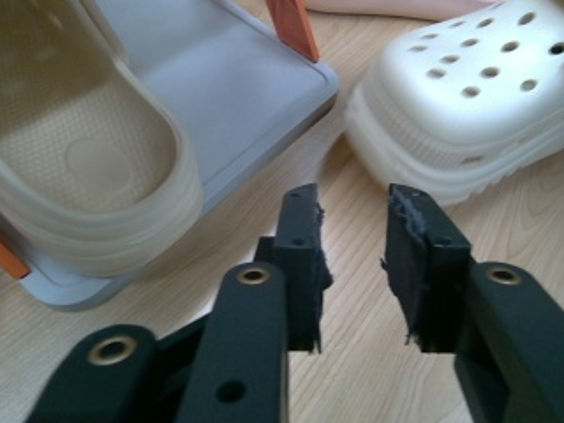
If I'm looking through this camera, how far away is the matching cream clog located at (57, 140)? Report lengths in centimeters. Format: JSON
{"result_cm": 20.3}
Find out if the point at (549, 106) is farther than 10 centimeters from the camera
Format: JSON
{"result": true}
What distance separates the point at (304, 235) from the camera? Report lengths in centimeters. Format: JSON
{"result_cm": 7.7}
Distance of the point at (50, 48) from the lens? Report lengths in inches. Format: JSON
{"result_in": 9.1}
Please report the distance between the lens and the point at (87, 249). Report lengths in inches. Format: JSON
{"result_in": 6.7}
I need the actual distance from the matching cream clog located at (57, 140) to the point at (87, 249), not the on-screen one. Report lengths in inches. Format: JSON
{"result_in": 2.7}
